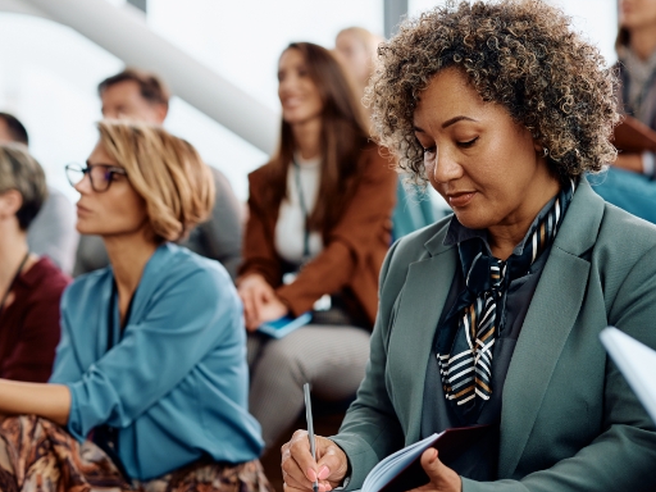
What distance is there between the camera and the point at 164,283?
7.85 ft

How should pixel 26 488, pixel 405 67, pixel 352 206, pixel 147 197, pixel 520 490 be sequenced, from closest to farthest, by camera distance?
pixel 520 490 < pixel 405 67 < pixel 26 488 < pixel 147 197 < pixel 352 206

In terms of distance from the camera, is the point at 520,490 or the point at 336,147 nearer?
the point at 520,490

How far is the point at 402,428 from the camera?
1609 millimetres

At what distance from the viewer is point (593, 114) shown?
1.57 m

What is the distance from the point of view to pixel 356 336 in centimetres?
297

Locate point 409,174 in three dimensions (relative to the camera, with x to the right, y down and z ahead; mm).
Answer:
(139, -121, 1792)

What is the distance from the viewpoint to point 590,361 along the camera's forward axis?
56.1 inches

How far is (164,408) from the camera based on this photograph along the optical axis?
230 cm

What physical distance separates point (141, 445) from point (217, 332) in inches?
11.8

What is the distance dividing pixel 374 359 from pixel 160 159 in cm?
105

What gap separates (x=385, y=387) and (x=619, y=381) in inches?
17.0

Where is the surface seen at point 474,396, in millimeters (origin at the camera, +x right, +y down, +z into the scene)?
(211, 217, 1515)

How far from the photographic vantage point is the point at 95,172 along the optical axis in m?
2.54

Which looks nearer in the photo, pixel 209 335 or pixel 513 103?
pixel 513 103

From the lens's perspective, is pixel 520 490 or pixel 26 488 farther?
pixel 26 488

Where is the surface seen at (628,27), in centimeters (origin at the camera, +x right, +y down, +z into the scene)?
(97, -71, 340)

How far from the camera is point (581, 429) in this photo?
144 cm

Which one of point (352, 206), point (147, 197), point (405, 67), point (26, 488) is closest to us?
point (405, 67)

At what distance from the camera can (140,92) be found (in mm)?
3788

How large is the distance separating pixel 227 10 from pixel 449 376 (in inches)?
183

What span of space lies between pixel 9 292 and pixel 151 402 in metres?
0.69

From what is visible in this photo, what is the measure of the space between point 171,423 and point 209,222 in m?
1.25
